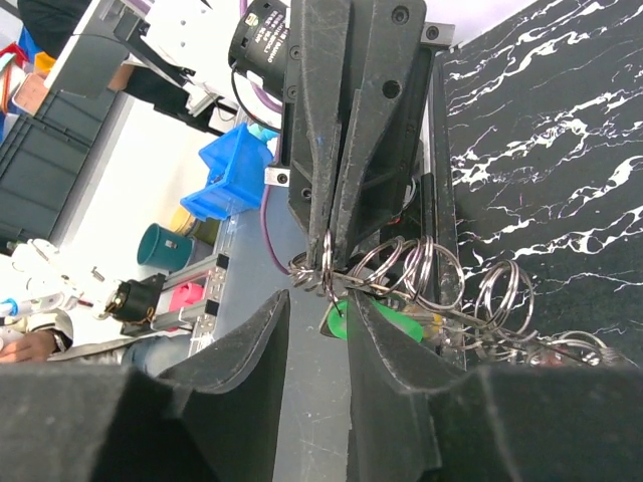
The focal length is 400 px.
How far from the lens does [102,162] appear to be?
222.1 centimetres

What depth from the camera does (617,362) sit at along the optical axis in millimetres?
324

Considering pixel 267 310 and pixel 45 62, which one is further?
pixel 45 62

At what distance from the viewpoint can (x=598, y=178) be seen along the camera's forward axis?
394mm

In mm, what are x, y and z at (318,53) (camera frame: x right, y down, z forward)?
(-1, -81, 166)

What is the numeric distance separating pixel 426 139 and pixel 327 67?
0.46 m

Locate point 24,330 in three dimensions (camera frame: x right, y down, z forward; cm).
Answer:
(-61.1, 17.6, 79.9)

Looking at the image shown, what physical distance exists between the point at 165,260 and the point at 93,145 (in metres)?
0.78

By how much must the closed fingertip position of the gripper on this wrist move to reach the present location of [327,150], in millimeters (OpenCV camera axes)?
(3, -57, 7)

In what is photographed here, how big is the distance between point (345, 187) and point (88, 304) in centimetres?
107.7

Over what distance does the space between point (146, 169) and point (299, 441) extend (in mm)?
2254

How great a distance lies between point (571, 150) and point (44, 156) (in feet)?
7.70

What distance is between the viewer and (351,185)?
14.8 cm

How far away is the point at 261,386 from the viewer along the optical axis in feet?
0.26

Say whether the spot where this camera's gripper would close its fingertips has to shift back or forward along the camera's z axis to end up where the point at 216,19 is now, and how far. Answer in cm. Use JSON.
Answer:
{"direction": "forward", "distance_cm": 21.0}

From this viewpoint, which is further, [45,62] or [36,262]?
[45,62]

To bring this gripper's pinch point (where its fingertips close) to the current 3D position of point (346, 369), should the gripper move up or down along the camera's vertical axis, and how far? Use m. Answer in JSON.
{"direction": "down", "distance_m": 0.145}

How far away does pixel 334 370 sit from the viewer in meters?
0.54

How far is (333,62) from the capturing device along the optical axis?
16.5 cm

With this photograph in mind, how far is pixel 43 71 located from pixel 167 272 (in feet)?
4.10

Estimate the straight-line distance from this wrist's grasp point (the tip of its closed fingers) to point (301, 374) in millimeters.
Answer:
463

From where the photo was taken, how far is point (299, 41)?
0.18m

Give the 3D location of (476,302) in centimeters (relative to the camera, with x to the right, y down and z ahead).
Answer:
(16.7, 6.2, 42.4)

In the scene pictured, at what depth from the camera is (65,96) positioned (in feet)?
6.98

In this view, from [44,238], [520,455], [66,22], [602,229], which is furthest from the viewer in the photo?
[44,238]

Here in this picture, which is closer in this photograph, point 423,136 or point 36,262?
point 423,136

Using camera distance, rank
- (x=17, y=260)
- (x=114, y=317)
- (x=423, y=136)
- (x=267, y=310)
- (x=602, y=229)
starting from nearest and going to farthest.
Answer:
(x=267, y=310) < (x=602, y=229) < (x=423, y=136) < (x=17, y=260) < (x=114, y=317)
